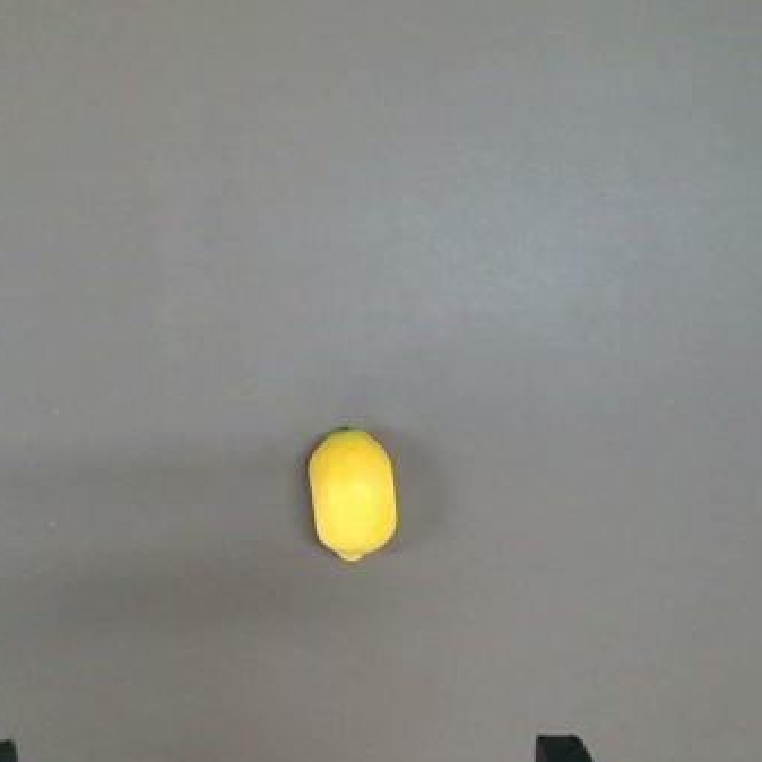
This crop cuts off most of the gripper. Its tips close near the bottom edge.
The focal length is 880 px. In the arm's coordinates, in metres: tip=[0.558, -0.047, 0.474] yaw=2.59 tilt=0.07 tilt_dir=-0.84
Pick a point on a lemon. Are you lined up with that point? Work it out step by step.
Lemon: at (353, 478)
Where the gripper would land: (357, 466)
Gap right in the picture ≈ -0.002 m
Gap up in the picture ≈ -0.007 m
Picture right, in the arm's axes = (cos(yaw), sin(yaw)) = (cos(2.59), sin(2.59)) = (-0.852, 0.524)
Picture up, in the arm's axes = (-sin(yaw), cos(yaw)) = (-0.524, -0.852)
Move = gap right * picture right + gap up * picture up = -0.002 * (-0.852, 0.524) + (-0.007) * (-0.524, -0.852) = (0.005, 0.005) m
Goal = tip + move = (0.558, -0.047) + (0.005, 0.005) = (0.563, -0.042) m
Distance to move = sqrt(0.005^2 + 0.005^2) = 0.007 m
Lined up (within 0.02 m)? 0.007 < 0.02, so yes
